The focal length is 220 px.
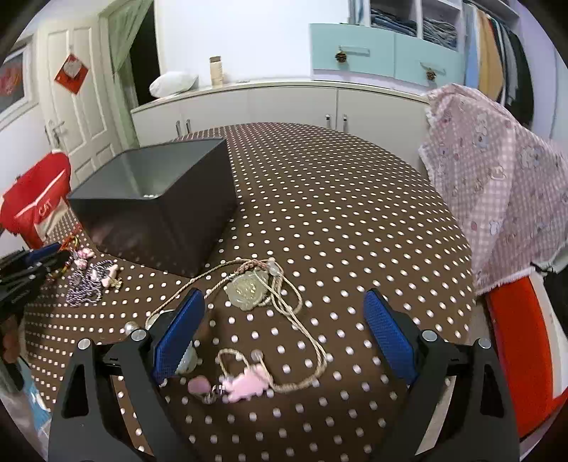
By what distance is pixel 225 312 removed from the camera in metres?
0.125

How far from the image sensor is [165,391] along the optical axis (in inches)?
3.34

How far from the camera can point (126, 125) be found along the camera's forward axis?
1644 mm

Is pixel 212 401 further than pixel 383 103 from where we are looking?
No

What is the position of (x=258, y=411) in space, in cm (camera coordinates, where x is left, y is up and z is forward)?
(1.2, -8.8, 8.1)

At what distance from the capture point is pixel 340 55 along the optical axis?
66.8cm

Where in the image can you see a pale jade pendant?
[249, 288]

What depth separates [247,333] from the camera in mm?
115

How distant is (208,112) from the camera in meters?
0.885

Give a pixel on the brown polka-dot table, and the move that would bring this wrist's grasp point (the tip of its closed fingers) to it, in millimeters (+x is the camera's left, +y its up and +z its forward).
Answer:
(337, 213), offset (-46, 53, 59)

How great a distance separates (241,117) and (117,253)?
904 mm

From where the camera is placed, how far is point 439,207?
0.188m

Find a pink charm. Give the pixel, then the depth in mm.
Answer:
[245,384], 86 mm

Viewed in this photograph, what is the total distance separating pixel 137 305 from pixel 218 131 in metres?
0.386

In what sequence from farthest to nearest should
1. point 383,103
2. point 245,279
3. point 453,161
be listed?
point 383,103
point 453,161
point 245,279

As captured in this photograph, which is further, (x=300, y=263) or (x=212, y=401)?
(x=300, y=263)

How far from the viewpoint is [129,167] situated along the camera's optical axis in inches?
5.63

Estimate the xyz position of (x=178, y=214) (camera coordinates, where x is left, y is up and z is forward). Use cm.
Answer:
(6.1, 1.0, 11.7)

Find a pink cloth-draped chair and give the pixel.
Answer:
(497,185)

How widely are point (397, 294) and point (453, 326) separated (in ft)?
0.159

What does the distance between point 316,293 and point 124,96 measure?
262.8cm
